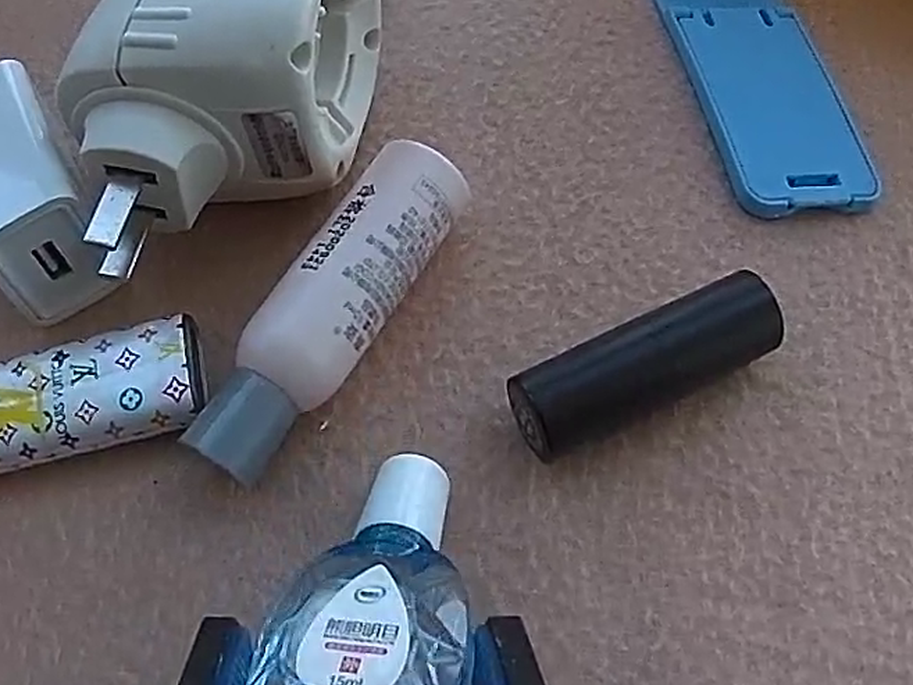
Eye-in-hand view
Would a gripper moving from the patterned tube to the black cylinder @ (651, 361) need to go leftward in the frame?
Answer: no
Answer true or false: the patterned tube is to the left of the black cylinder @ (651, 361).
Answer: true
